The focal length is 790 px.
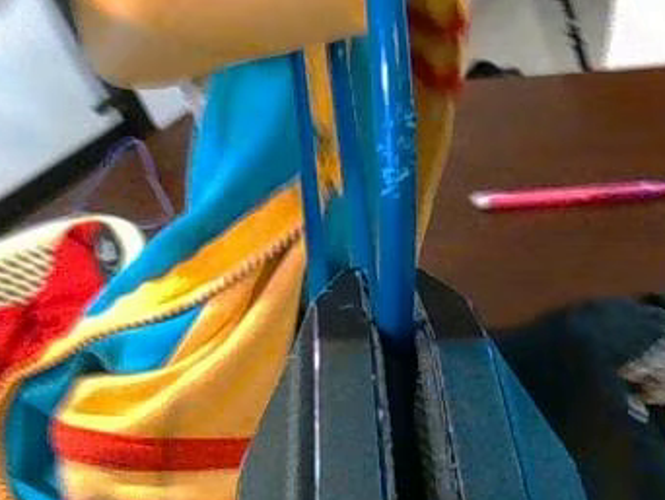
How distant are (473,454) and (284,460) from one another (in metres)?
0.017

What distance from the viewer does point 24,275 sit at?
0.630 meters

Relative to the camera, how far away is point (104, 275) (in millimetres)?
538

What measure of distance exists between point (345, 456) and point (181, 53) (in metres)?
0.090

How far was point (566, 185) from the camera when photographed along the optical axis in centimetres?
52.5

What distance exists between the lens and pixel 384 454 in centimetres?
7.3

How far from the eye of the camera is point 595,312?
30.4 cm

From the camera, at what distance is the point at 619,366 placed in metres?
0.285

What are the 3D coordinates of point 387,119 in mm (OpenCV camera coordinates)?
(6, -15, 86)

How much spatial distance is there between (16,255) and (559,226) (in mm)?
421

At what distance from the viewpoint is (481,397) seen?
7.8cm

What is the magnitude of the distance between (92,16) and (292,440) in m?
0.090

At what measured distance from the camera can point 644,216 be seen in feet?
1.511

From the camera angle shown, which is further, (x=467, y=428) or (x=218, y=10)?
(x=218, y=10)

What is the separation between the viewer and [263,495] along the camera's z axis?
72 mm

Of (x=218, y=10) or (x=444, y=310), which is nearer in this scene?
(x=444, y=310)

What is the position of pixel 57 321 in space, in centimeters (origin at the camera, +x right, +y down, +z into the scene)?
(-18.6, 4.8, 52.7)

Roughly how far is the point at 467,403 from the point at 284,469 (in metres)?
0.019

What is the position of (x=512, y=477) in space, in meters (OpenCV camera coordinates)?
(0.016, 0.020, 0.071)
